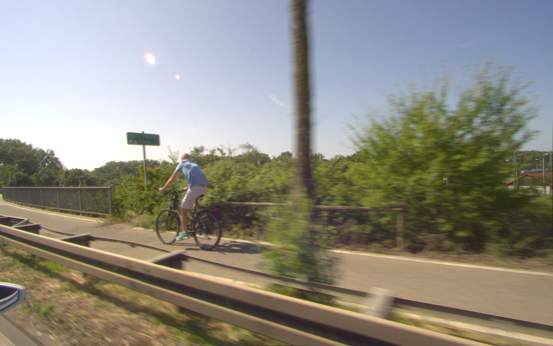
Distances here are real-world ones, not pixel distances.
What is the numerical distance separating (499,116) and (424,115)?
107 cm

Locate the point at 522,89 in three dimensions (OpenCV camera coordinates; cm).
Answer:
(369, -128, 424)

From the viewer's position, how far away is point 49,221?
29.8 ft

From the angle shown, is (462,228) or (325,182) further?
(325,182)

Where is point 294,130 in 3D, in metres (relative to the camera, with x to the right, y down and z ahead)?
(0.16, -0.42, 2.60)

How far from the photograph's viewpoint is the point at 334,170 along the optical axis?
6.78 m

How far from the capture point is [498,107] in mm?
4471

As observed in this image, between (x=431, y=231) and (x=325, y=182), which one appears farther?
(x=325, y=182)

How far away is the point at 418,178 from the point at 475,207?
90 centimetres

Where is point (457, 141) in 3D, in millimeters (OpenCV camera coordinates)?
(2916, -575, 4566)

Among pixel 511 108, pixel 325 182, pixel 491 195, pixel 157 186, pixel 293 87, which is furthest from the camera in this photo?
pixel 157 186

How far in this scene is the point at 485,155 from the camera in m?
4.31

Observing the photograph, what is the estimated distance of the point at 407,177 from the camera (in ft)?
16.4

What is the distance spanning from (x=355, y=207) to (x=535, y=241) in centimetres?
250

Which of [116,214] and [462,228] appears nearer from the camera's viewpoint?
[462,228]

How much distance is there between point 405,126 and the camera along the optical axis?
495 centimetres

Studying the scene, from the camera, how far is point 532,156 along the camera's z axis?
161 inches

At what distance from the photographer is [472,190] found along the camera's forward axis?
453 cm

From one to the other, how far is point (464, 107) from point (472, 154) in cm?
85

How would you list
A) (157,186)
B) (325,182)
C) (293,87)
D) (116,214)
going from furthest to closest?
(116,214) → (157,186) → (325,182) → (293,87)

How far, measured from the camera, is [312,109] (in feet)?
7.88

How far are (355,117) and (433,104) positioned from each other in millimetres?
1402

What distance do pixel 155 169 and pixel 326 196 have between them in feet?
19.6
